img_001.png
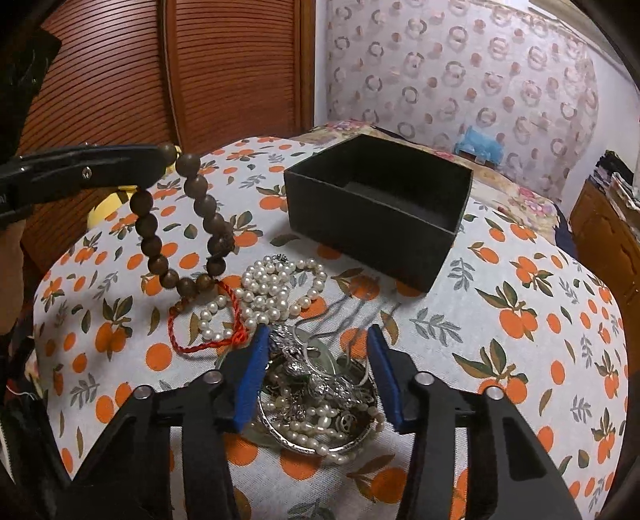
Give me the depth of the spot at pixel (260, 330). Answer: 4.2 in.
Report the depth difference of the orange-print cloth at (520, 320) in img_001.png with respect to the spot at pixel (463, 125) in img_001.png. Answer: -50.5 in.
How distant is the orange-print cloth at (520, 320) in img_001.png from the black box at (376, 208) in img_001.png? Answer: 5.8 in.
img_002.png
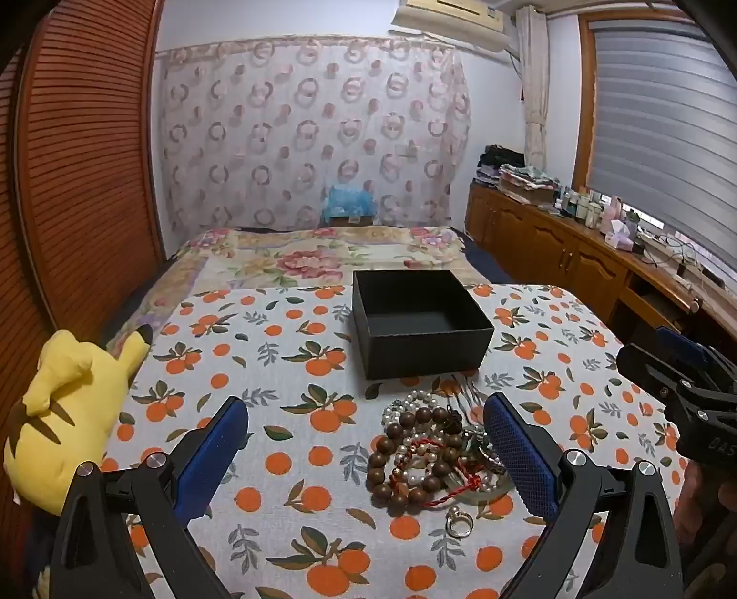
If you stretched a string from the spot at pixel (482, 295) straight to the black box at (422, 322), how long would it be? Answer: 5.2 in.
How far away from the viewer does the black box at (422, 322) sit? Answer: 14.5 in.
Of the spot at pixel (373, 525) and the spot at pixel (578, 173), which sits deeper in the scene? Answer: The spot at pixel (578, 173).
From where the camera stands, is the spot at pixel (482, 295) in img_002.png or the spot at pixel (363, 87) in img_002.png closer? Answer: The spot at pixel (482, 295) in img_002.png.
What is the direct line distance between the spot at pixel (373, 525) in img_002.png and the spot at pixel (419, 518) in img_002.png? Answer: 1.3 in.
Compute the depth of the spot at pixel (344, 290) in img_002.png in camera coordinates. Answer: 16.5 in.
